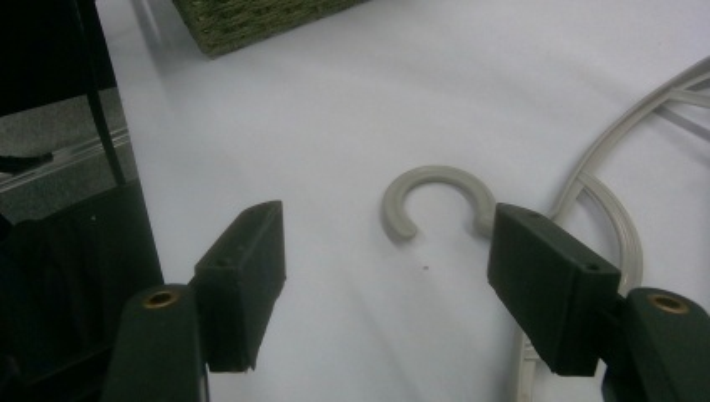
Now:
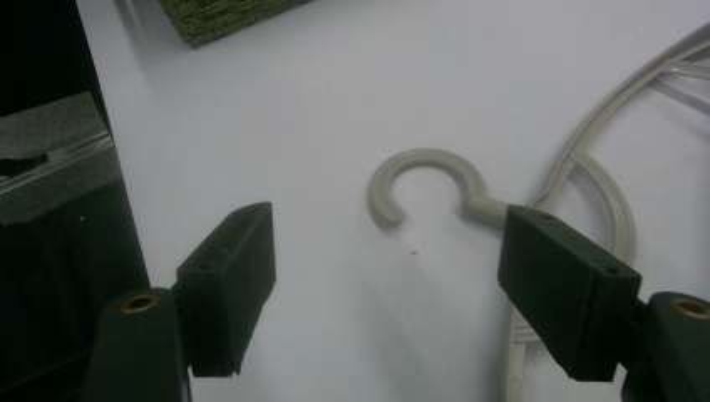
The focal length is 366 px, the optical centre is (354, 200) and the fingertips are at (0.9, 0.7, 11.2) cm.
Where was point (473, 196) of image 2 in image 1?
[484, 215]
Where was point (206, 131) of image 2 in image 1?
[222, 139]
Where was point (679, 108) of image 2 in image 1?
[683, 134]
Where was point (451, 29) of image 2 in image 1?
[464, 50]
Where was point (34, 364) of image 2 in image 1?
[43, 363]
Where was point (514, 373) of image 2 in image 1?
[523, 389]
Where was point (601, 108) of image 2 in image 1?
[610, 132]
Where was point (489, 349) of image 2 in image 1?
[499, 365]
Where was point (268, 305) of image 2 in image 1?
[279, 305]
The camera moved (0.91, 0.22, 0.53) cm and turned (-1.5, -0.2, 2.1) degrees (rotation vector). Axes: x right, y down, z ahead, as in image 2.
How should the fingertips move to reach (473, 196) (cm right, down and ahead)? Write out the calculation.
Same point in image 1: (484, 215)
Lens distortion: small
Corrected for the turn = (484, 215) rotated by (1.5, 0.2, -2.1) degrees = (486, 201)
Shift in x = 486 - 473 = 13 px
Pixels from centre = 486 - 354 = 132 px
Depth = (focal length × move right - pixels from centre × move ahead) / shift = (366 × 0.91 - 132 × 0.53) / 13 = (333.06 - 69.96) / 13 = 263.1 / 13 = 20.2 cm
Right of the camera = (x - centre x) × depth / focal length = (473 - 354) × 20.2 / 366 = 6.6 cm
Down from the camera = (y - centre y) × depth / focal length = (196 - 200) × 20.2 / 366 = -0.2 cm
Offset = (right, down, depth) - fingertips = (6.6, -0.2, 20.2) - (0.9, 0.7, 11.2) = (5.7, -0.9, 9.0) cm
Is that point where the fingertips would close? no
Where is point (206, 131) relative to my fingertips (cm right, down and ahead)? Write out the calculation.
Same point in image 1: (222, 139)
Lens distortion: small
Corrected for the turn = (222, 139) rotated by (1.5, 0.2, -2.1) degrees = (221, 134)
Shift in x = 221 - 206 = 15 px
Pixels from centre = 221 - 354 = -133 px
Depth = (focal length × move right - pixels from centre × move ahead) / shift = (366 × 0.91 - (-133) × 0.53) / 15 = (333.06 - (-70.49)) / 15 = 403.55 / 15 = 26.9 cm
Right of the camera = (x - centre x) × depth / focal length = (206 - 354) × 26.9 / 366 = -10.9 cm
Down from the camera = (y - centre y) × depth / focal length = (131 - 200) × 26.9 / 366 = -5.1 cm
Offset = (right, down, depth) - fingertips = (-10.9, -5.1, 26.9) - (0.9, 0.7, 11.2) = (-11.8, -5.8, 15.7) cm
Is that point where the fingertips would close? no
